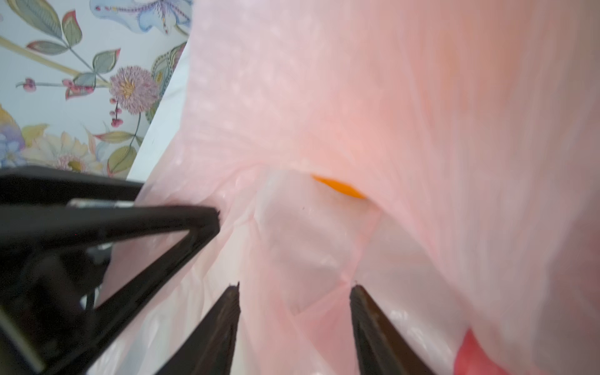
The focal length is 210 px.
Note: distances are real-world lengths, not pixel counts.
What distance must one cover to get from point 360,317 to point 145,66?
56.7 cm

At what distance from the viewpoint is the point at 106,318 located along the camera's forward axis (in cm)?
8.3

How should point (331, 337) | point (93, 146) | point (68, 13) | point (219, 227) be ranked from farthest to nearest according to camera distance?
point (93, 146)
point (68, 13)
point (331, 337)
point (219, 227)

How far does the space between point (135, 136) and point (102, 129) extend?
55 mm

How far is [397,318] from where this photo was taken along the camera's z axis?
0.452 feet

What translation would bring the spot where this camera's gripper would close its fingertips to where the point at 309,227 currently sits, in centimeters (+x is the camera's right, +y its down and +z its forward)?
(1.4, -1.1, 9.3)

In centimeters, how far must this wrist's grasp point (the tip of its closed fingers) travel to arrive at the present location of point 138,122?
53.6

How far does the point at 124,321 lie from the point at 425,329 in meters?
0.162

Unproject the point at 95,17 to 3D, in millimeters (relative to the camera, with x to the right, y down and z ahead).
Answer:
(-350, -267, 369)

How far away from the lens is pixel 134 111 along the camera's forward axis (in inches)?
17.93

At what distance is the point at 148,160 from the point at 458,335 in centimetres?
46.5

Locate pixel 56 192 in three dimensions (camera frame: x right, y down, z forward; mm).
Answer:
(-100, 5, 88)

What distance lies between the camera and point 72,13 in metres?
0.349

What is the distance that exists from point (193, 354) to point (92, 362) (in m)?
0.050

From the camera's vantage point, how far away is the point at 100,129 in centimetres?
42.6

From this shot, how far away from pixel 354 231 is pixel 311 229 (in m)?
0.038

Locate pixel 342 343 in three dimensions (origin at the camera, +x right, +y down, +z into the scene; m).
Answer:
(0.036, 0.112, 0.153)

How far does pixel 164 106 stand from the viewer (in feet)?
1.334

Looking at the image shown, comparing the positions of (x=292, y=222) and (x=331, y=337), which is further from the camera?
(x=292, y=222)

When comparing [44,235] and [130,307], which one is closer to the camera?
[44,235]

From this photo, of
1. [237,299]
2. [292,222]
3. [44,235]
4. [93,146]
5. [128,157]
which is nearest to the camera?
[44,235]

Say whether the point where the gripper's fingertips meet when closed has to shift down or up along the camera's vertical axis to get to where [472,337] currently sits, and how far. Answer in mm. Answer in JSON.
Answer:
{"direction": "down", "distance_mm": 35}

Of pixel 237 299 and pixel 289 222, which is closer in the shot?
pixel 237 299

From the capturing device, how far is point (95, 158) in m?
0.437

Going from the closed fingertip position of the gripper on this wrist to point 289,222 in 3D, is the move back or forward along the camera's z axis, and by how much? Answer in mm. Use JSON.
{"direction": "forward", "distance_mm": 104}

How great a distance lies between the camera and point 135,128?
46.7cm

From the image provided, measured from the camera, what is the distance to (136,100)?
17.83 inches
